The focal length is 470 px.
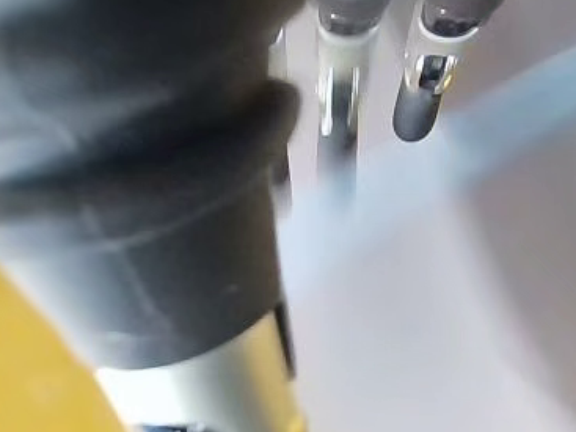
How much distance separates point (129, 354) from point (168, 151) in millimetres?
30

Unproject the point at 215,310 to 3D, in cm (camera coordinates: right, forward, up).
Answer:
(-1.0, 6.5, -1.3)

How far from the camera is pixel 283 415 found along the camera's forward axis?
0.263 feet

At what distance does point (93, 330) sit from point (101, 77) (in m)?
0.034

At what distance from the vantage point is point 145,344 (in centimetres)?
6.4

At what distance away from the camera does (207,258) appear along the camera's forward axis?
2.38 inches

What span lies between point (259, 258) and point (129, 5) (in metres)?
0.035

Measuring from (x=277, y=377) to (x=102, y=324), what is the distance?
0.029m

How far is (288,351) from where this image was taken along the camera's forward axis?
0.308 feet

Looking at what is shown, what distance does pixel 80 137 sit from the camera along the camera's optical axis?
51 mm

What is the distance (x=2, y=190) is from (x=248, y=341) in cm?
3.7

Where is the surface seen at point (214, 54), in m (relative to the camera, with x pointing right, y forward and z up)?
(-0.008, 0.051, 0.017)

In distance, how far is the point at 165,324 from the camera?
6.3cm

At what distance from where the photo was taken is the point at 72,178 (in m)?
0.053

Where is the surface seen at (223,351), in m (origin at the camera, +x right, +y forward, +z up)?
(-0.009, 0.068, -0.019)

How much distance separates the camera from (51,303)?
62 millimetres

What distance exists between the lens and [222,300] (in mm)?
64

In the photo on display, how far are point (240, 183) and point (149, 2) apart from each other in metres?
0.022
